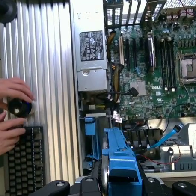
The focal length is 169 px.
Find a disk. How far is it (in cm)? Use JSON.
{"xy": [120, 158], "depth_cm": 10.8}
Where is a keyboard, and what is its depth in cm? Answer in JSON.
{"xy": [25, 161], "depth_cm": 51.2}
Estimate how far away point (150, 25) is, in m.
0.445
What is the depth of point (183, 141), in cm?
43.9
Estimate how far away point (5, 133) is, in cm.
44.6
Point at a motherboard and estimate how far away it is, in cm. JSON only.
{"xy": [171, 71], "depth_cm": 49.5}
